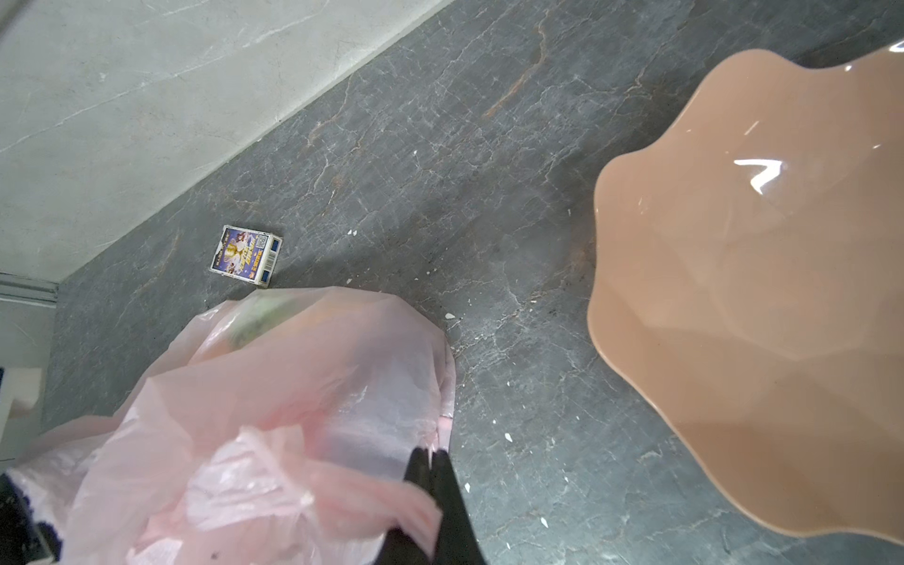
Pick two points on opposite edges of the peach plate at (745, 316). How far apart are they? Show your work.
Real size ≈ 23.6 cm
Edge pixels: (746, 51), (746, 513)
Apparent size = 513 - 51 = 462 px
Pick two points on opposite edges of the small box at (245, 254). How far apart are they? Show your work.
Real size ≈ 5.8 cm
Edge pixels: (239, 278), (253, 230)
Apparent size = sqrt((253 - 239)^2 + (278 - 230)^2) = 50 px
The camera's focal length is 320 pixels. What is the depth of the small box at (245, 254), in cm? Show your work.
Distance = focal length * real size / apparent size = 320 * 5.8 / 50 = 37.1 cm
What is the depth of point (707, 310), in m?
0.219
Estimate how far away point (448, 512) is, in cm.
6.7
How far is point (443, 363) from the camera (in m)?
0.275
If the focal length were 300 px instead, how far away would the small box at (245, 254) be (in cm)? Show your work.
Distance = focal length * real size / apparent size = 300 * 5.8 / 50 = 34.8 cm
